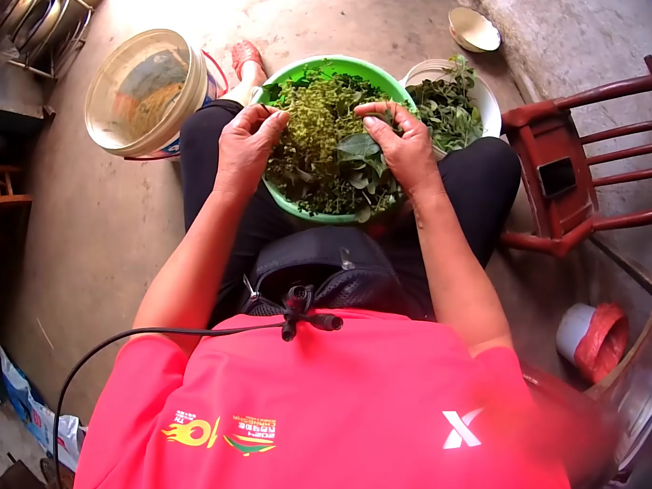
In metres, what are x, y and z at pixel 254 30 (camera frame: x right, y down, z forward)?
(-0.218, -0.722, 0.750)

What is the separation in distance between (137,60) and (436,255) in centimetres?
78.0

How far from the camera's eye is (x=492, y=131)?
588mm

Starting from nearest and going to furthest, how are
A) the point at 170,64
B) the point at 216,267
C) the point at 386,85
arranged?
1. the point at 216,267
2. the point at 386,85
3. the point at 170,64

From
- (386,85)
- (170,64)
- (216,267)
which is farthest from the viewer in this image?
(170,64)

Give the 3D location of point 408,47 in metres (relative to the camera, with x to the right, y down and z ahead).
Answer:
(0.285, -0.648, 0.761)

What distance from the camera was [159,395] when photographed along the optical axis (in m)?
0.177

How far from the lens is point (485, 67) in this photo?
772 mm

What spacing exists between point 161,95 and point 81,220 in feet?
1.766

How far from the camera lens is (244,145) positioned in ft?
1.042

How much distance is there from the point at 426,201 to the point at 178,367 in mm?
318

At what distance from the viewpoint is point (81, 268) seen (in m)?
0.777

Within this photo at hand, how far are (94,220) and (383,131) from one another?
0.988 metres

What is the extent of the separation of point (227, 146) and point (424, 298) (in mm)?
323

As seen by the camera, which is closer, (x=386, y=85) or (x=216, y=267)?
(x=216, y=267)

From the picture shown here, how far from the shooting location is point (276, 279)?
32.0 centimetres

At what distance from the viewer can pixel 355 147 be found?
344mm

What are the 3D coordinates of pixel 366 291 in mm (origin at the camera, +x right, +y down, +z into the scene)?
(42, 48, 292)

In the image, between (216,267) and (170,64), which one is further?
(170,64)

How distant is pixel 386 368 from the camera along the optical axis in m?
0.208

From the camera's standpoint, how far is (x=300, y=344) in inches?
8.90

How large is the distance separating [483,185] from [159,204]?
0.895 metres
